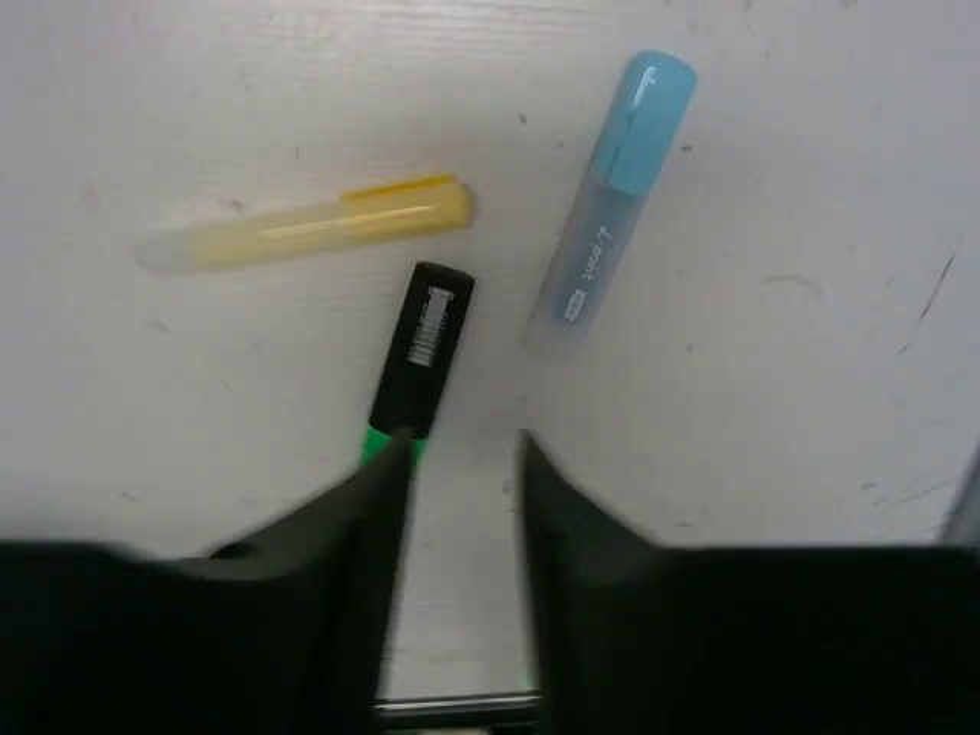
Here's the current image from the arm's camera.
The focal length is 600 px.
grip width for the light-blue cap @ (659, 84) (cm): 2.4
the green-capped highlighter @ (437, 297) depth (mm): 232
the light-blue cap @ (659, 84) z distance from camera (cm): 20.0
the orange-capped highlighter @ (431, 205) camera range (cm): 20.9
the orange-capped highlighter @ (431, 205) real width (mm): 16
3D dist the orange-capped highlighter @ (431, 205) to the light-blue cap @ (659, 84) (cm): 8.7
